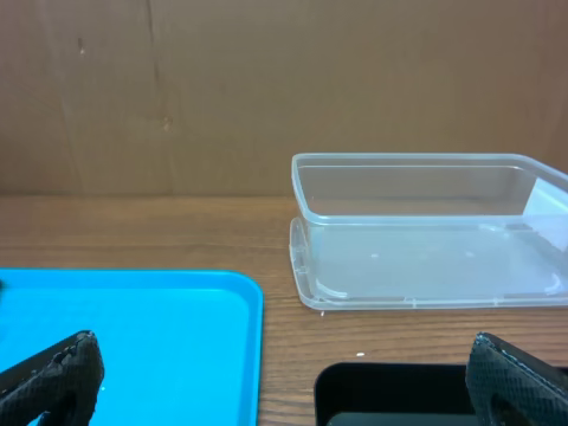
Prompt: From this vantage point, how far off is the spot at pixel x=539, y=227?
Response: ~35.1 centimetres

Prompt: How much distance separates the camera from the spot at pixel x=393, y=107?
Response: ~57.4 centimetres

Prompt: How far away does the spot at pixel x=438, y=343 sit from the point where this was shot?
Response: ~34.8 centimetres

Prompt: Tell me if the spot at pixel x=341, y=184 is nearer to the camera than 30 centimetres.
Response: no

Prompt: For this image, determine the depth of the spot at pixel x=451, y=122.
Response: ~58.8 centimetres

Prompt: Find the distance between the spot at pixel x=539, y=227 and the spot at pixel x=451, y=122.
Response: ~28.3 centimetres

